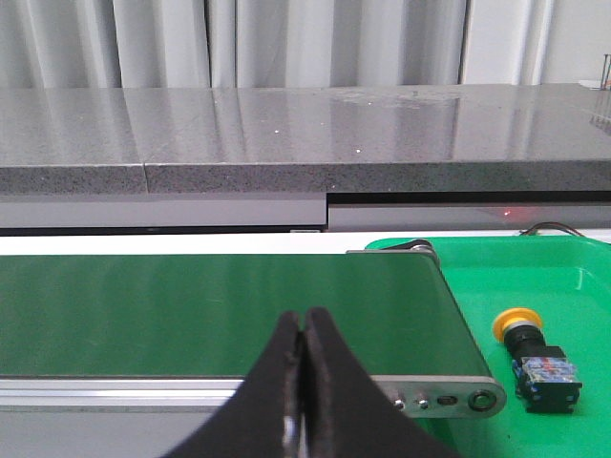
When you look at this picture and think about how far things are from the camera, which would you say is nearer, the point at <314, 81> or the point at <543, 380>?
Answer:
The point at <543, 380>.
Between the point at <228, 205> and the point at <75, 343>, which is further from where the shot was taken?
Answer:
The point at <228, 205>.
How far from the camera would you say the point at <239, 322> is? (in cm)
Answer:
32.8 centimeters.
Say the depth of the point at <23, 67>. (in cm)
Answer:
113.2 centimeters.
